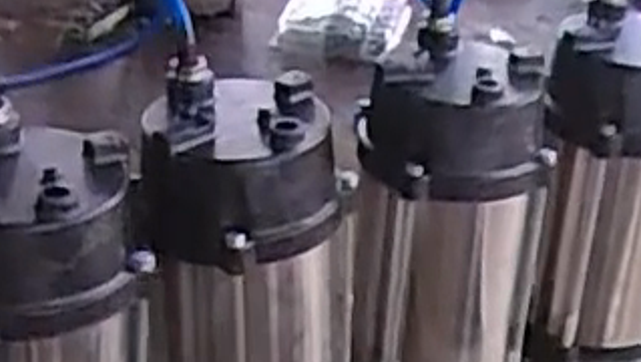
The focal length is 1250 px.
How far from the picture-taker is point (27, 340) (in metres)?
0.650

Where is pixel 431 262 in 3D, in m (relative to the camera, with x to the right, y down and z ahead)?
(0.072, 0.053, 0.814)

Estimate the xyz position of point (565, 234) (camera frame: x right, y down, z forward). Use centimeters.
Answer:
(17.4, 3.8, 88.0)

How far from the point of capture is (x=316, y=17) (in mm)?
1404

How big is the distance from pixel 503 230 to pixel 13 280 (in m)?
0.313

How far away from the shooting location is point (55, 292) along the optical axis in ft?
2.115

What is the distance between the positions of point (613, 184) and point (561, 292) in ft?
0.328

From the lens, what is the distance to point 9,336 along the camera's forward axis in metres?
0.650

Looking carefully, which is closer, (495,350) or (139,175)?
(139,175)

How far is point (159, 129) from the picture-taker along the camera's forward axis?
712mm

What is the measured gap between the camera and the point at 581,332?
2.980 feet

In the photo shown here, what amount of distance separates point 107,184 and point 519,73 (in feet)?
0.929

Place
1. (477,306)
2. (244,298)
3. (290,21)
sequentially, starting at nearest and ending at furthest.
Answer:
(244,298), (477,306), (290,21)

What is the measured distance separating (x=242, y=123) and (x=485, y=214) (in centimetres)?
17.2

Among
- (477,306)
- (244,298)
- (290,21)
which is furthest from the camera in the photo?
(290,21)

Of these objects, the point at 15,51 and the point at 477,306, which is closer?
the point at 477,306

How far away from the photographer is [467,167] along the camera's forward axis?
0.799m

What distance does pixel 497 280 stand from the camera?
2.705 feet

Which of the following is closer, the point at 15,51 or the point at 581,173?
the point at 581,173

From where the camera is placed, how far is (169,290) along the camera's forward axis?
0.747 metres

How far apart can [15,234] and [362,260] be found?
259 mm

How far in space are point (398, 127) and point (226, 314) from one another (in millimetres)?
162

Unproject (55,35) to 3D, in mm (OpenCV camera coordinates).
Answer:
(-289, -160, 1383)
